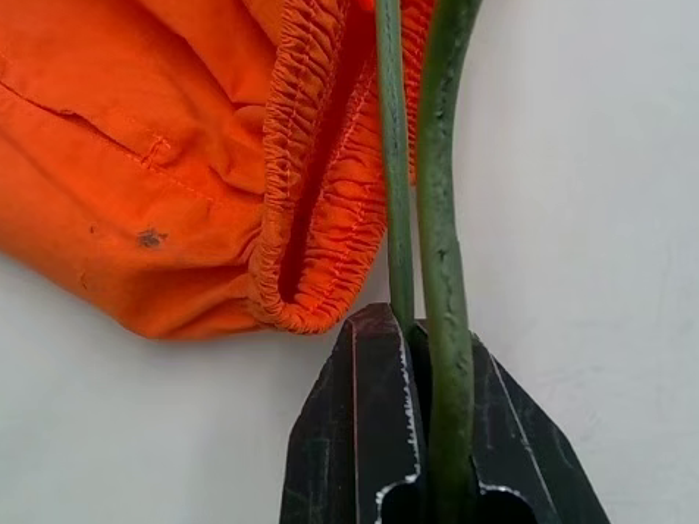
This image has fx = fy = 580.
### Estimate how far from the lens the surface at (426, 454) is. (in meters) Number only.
0.061

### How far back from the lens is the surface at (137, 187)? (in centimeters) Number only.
14.6

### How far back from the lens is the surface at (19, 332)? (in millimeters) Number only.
149

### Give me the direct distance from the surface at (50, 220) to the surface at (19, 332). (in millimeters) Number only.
31

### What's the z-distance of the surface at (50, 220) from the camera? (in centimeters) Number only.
14.1

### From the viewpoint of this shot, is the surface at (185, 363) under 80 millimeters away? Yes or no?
no

